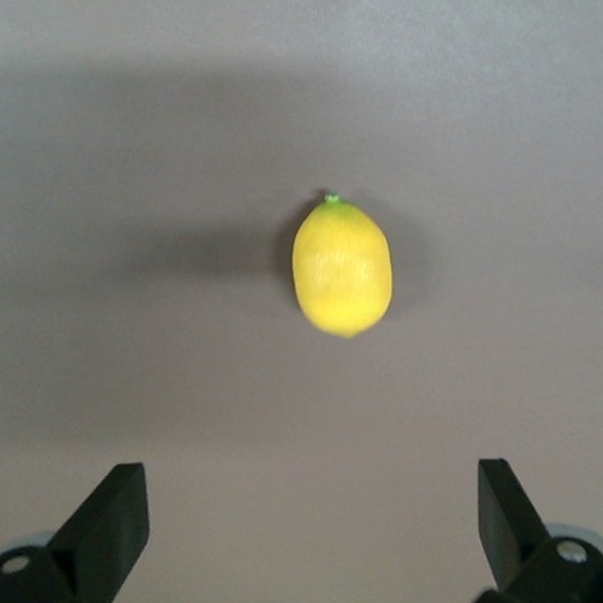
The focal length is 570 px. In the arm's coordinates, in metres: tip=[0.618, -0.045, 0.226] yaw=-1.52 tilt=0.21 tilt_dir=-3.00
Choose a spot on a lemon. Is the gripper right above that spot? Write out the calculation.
Lemon: pixel (342, 270)
Going straight down, the gripper lands at: (323, 268)
Offset right in the image ≈ 0.011 m
Offset up in the image ≈ -0.001 m
Image right, in the arm's axes = (cos(yaw), sin(yaw)) = (cos(-1.52), sin(-1.52)) = (0.051, -0.999)
Image up, in the arm's axes = (-sin(yaw), cos(yaw)) = (0.999, 0.051)
Move = offset right × image right + offset up × image up = 0.011 × (0.051, -0.999) + (-0.001) × (0.999, 0.051) = (0.000, -0.011) m
Goal = tip + move = (0.618, -0.045) + (0.000, -0.011) = (0.618, -0.056) m
Distance to move = √(0.000² + (-0.011)²) = 0.011 m
Lined up (within 0.02 m)? 0.011 < 0.02, so yes
